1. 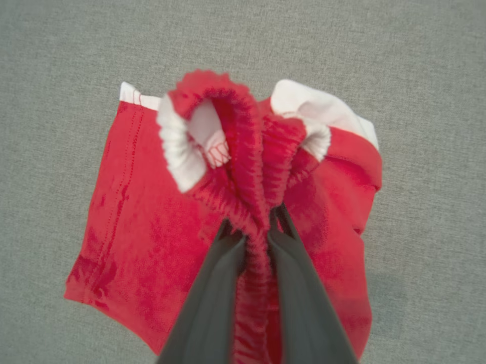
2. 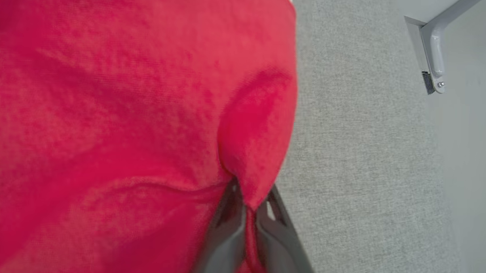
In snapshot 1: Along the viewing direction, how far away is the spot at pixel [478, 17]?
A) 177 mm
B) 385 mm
A
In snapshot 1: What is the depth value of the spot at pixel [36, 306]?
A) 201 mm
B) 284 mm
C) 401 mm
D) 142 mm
A
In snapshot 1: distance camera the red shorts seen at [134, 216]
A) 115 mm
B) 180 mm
B
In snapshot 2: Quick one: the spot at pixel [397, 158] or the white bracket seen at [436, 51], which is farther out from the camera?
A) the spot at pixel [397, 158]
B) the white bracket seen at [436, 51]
B
